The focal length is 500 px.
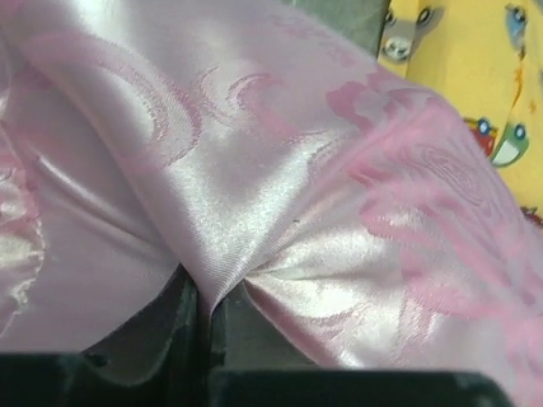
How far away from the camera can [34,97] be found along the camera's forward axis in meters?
0.17

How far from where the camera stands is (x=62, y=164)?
0.539 ft

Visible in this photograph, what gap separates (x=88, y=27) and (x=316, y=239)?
99 millimetres

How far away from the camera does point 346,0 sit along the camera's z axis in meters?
0.55

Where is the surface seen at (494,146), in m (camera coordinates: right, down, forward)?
(0.234, -0.060, 0.544)

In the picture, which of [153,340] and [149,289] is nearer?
[153,340]

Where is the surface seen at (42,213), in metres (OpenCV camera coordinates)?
(-0.079, 0.003, 0.165)

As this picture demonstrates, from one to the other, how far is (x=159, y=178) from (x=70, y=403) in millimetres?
106

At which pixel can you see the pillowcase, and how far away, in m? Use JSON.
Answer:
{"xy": [248, 158], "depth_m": 0.149}

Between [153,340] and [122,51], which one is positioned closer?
[153,340]

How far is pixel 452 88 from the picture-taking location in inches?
20.48

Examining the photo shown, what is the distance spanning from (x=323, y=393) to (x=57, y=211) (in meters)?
0.15

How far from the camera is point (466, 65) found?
0.53m

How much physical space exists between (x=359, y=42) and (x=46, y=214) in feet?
1.51

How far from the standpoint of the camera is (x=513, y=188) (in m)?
0.58

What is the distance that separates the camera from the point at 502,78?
544 millimetres

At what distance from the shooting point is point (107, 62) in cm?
15.1

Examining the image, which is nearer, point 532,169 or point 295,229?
point 295,229
